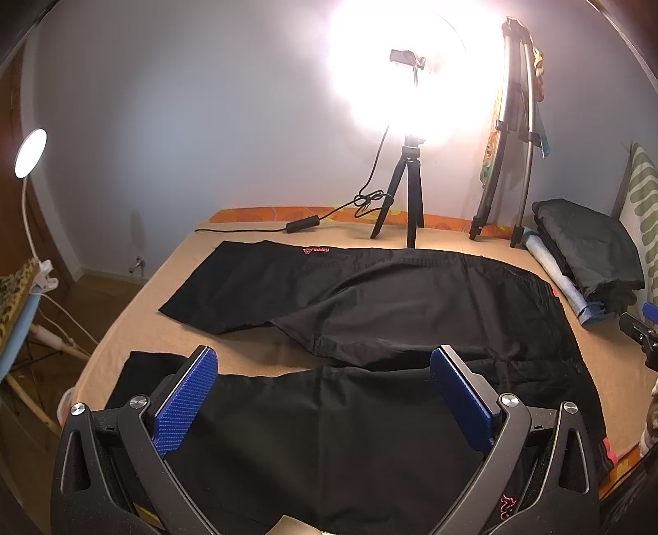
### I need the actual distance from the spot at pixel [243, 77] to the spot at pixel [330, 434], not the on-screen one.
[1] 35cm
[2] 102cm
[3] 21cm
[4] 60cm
[4]

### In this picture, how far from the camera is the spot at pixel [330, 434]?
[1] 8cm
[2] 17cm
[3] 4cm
[2]

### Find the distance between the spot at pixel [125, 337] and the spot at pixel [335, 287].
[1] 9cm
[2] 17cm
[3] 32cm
[3]

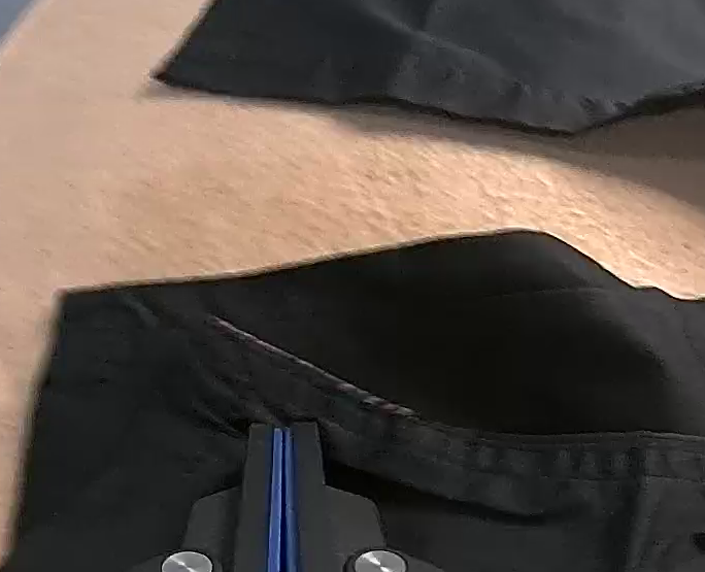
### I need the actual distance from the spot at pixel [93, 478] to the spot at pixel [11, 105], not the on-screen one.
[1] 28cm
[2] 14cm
[2]

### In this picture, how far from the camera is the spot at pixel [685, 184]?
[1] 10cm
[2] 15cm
[2]

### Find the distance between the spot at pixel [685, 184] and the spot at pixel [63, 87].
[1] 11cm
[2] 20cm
[2]

